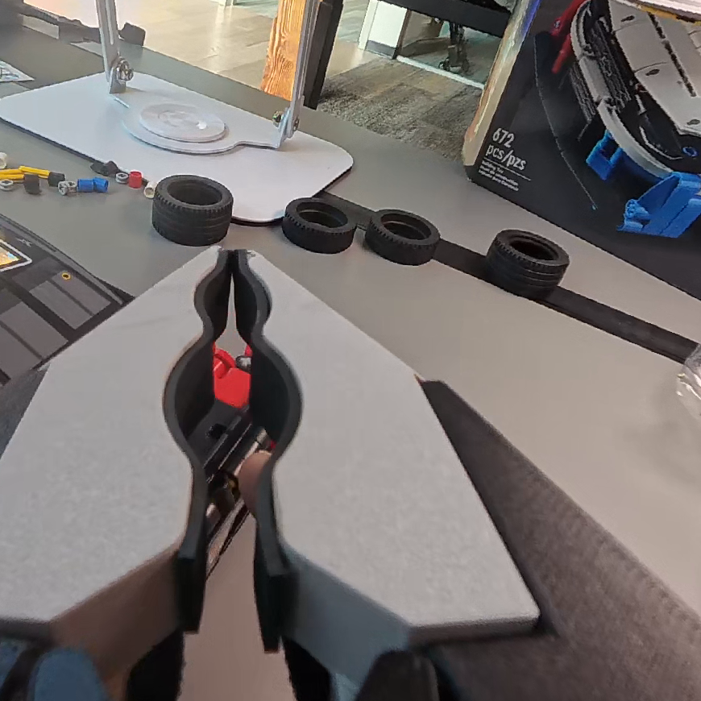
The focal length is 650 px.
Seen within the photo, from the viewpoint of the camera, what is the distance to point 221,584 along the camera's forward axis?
196 mm

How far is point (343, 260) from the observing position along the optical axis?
37.2 centimetres

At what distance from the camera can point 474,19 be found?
1553 mm

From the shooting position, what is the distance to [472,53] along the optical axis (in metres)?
4.009

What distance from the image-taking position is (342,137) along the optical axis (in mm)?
528

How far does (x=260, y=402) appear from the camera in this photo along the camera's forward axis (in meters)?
0.111

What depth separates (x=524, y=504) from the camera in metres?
0.082

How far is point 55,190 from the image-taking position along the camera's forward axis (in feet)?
1.126
